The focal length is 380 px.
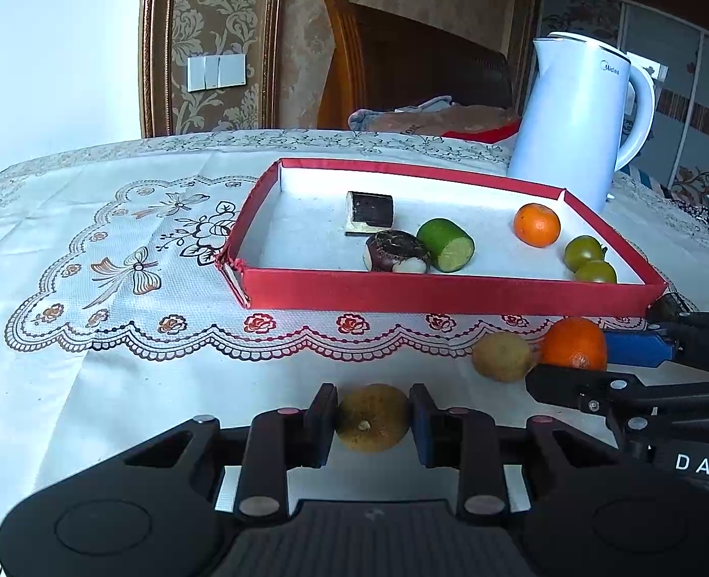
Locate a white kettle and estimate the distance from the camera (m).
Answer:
(577, 118), 0.385 m

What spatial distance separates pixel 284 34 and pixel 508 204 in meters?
0.980

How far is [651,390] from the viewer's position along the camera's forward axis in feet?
0.342

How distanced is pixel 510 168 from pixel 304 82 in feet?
2.946

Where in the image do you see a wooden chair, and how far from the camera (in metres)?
(408, 62), 1.324 metres

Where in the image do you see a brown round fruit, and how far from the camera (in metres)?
(373, 417), 0.131 metres

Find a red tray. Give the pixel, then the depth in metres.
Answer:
(449, 296), 0.220 metres

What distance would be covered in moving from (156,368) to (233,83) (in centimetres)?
93.8

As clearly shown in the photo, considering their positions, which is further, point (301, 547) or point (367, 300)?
point (367, 300)

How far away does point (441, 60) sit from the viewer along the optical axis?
5.007 ft

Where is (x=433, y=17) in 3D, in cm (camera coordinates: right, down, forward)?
(36.0, -130.6, 148.3)

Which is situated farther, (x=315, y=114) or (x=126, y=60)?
(x=315, y=114)

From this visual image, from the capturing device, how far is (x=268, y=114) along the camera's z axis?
1.027 metres

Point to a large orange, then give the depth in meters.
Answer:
(574, 343), 0.157 meters

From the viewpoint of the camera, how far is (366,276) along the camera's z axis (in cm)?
20.4

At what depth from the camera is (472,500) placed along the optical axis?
0.197 ft

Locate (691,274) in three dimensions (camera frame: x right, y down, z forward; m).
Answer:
(0.405, -0.021, 0.330)

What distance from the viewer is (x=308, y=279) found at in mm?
203

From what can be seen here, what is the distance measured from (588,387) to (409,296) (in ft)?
0.370

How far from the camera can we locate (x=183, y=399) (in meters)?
0.164

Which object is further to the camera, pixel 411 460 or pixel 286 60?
pixel 286 60

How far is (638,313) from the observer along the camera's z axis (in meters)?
0.245
